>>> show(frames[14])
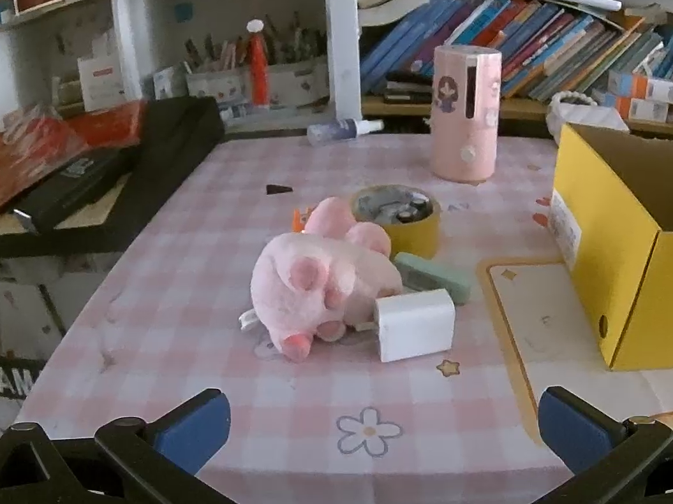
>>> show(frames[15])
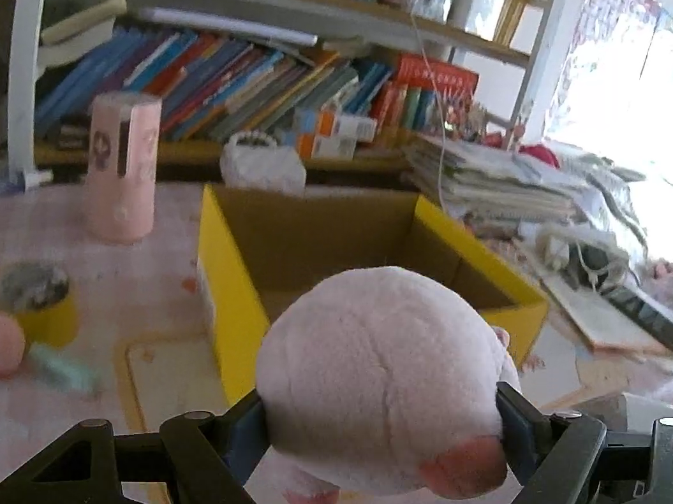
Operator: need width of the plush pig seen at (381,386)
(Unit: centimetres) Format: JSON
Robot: {"result_cm": 7.2}
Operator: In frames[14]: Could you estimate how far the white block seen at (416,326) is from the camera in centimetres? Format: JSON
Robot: {"result_cm": 31.7}
